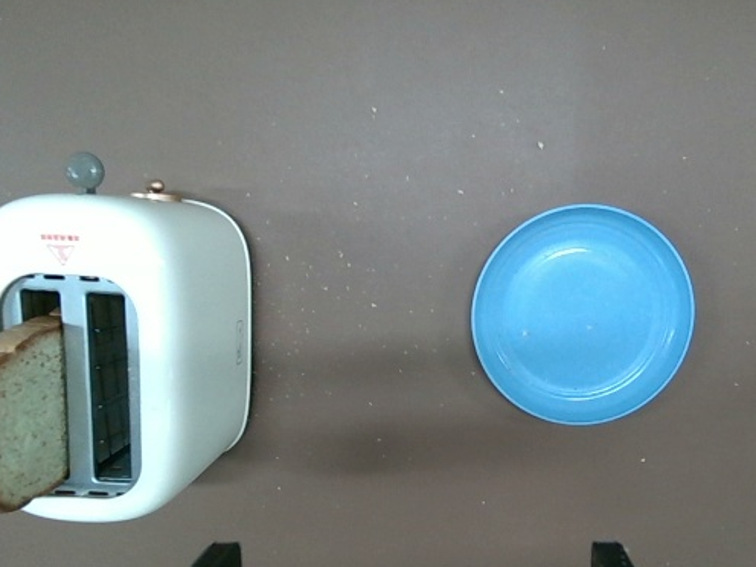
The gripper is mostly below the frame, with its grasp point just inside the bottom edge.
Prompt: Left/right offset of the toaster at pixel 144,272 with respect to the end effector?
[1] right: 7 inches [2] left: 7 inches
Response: [2] left: 7 inches

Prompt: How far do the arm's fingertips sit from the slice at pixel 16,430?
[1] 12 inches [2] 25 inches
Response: [1] 12 inches

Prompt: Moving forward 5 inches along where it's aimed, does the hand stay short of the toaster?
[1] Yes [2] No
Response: [1] Yes

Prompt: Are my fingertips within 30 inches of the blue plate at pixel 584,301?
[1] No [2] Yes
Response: [2] Yes

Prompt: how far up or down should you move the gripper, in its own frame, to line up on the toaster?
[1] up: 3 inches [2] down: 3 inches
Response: [1] up: 3 inches

